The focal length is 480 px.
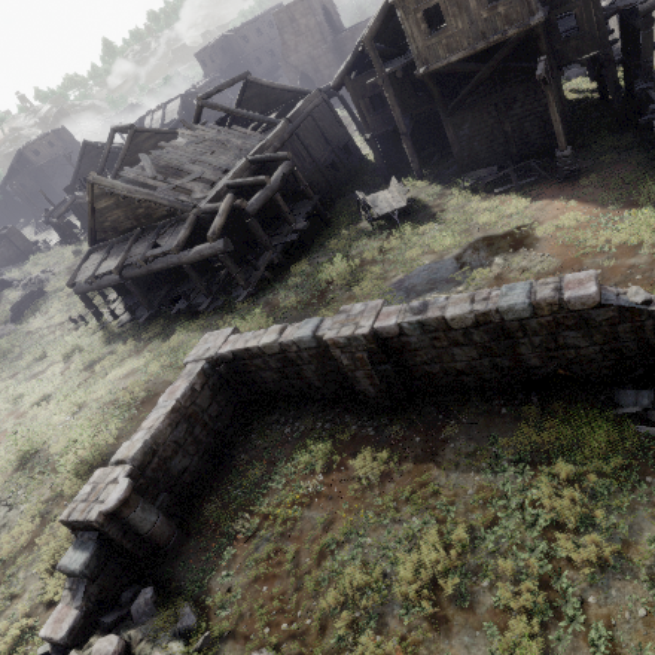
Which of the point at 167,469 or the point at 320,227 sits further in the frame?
the point at 320,227

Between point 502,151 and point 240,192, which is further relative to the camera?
point 240,192

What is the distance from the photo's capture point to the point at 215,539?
36.6 ft

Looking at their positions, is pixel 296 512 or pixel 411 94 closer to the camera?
pixel 296 512

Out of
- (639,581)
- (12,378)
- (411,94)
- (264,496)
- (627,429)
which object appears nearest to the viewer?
(639,581)

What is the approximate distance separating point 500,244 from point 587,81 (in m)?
19.3

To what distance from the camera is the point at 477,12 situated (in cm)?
1707

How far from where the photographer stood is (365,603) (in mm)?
8300

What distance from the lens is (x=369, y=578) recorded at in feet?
28.1

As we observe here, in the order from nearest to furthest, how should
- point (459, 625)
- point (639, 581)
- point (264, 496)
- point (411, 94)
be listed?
point (639, 581), point (459, 625), point (264, 496), point (411, 94)

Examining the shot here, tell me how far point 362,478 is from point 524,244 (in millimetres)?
9992

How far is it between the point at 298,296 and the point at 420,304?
9067mm

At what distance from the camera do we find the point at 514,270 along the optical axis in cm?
1471

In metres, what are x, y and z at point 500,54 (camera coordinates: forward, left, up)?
(18.24, -7.08, 11.14)

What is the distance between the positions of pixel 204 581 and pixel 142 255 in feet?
53.1

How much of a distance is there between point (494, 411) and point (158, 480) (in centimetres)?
809

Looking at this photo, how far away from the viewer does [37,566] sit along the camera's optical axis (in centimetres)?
1314

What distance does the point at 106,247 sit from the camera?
87.2ft

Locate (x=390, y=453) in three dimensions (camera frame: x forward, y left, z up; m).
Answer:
(10.89, -1.49, -2.83)

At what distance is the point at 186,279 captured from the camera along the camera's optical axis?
84.6 feet

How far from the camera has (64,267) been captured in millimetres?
36582

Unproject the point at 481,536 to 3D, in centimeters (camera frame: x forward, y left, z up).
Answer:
(837, -276, -368)

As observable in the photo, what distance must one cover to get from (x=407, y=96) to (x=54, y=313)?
80.9 ft
